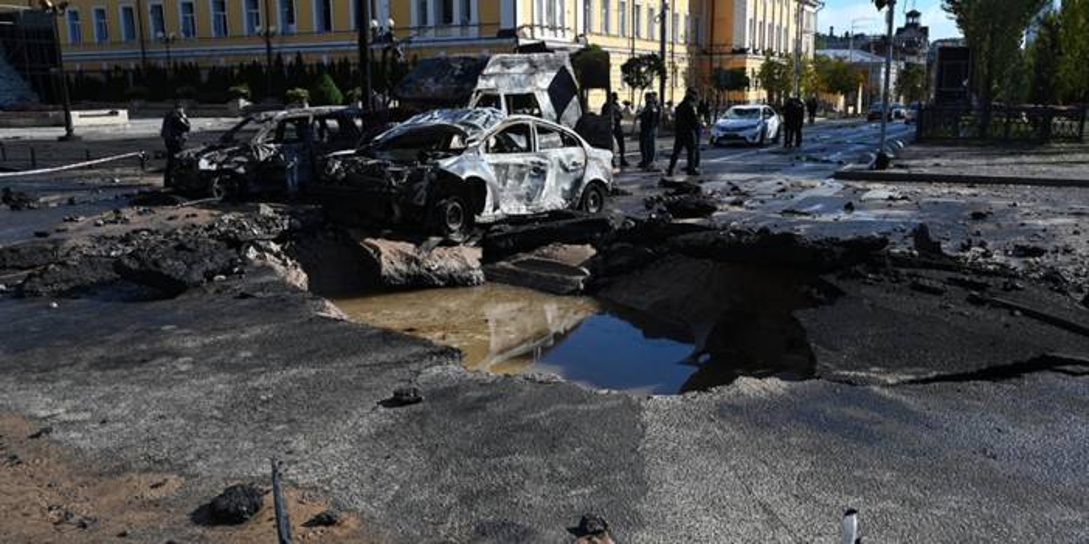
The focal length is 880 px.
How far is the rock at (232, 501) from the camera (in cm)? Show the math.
Opposite edges: (209, 517), (264, 490)
Actual size ≈ 29.3 cm
Apparent size = √((264 − 209)² + (517 − 490)²) = 61 px
Distance from the camera = focal length × actual size / apparent size = 880 × 29.3 / 61 = 422.7 cm
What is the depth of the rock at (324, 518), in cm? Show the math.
Opposite edges: (303, 523), (339, 522)
Actual size ≈ 17.1 cm
Apparent size = √((339 − 303)² + (523 − 522)²) = 36 px
Distance from the camera = focal length × actual size / apparent size = 880 × 17.1 / 36 = 418.0 cm
